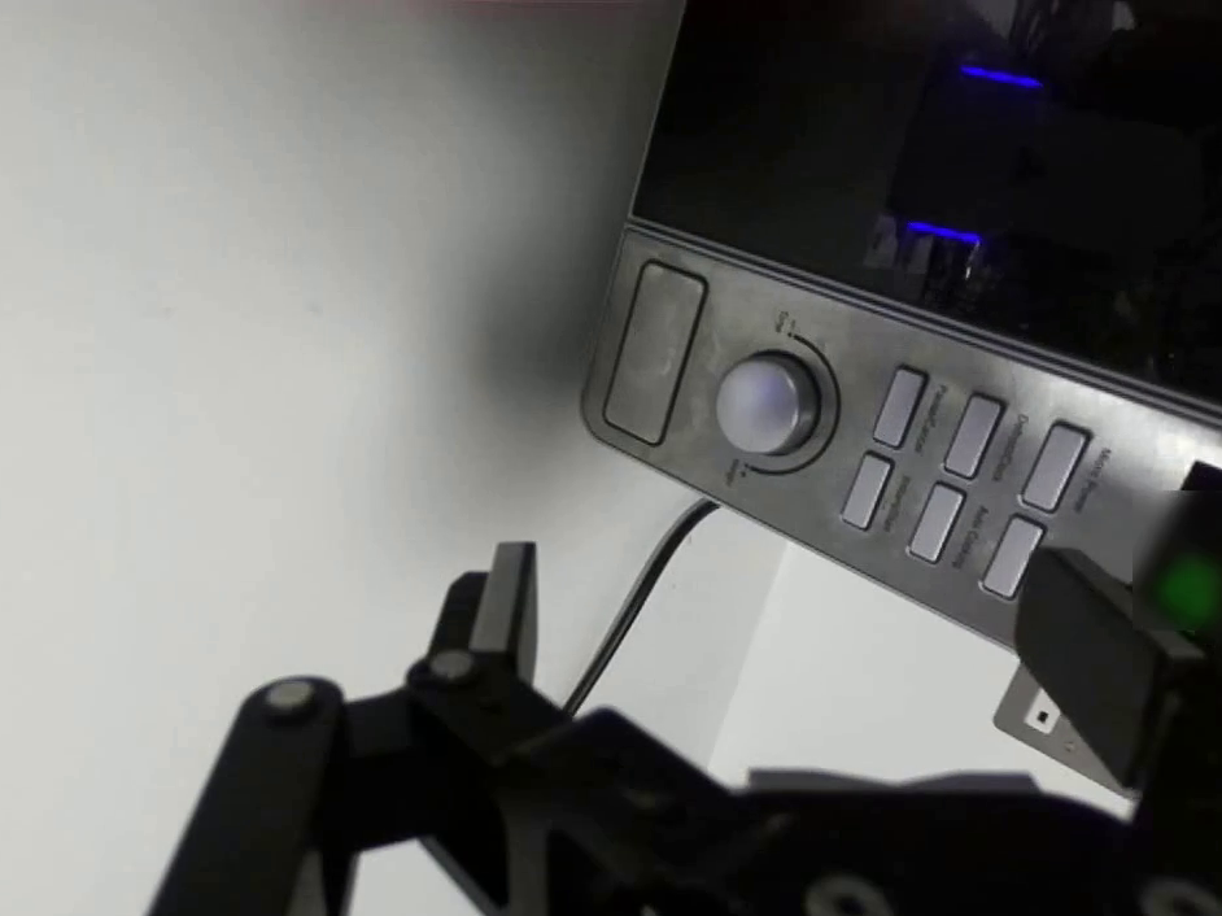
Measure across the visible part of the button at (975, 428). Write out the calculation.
Real size ≈ 2.2 cm
Edges: (957, 475), (988, 398)
Apparent size = √((988 - 957)² + (475 - 398)²) = 83 px
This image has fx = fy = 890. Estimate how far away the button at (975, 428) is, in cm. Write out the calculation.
Depth = focal length · real size / apparent size = 890 · 2.2 / 83 = 23.6 cm
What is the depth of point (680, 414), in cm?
29.9
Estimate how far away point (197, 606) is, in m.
0.25
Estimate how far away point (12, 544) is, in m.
0.20
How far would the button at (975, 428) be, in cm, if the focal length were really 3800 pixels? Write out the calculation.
Depth = focal length · real size / apparent size = 3800 · 2.2 / 83 = 100.7 cm
